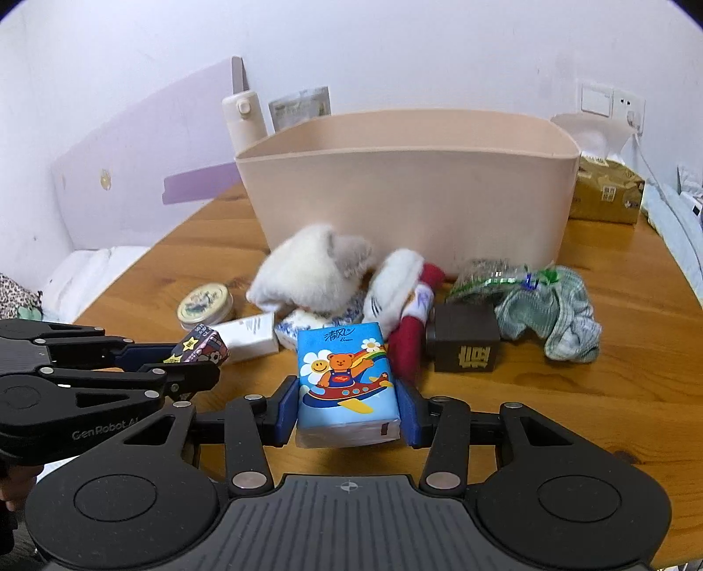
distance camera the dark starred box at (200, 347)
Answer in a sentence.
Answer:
In this image, the depth of the dark starred box at (200, 347) is roughly 18.8 cm.
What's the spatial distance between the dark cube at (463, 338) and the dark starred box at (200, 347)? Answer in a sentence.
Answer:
The distance of the dark cube at (463, 338) from the dark starred box at (200, 347) is about 16.0 cm.
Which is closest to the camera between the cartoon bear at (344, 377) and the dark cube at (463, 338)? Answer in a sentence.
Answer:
The nearer to the camera, of the cartoon bear at (344, 377) and the dark cube at (463, 338), is the cartoon bear.
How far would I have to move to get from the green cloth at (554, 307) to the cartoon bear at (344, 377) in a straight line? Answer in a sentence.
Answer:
The green cloth at (554, 307) and the cartoon bear at (344, 377) are 13.9 cm apart.
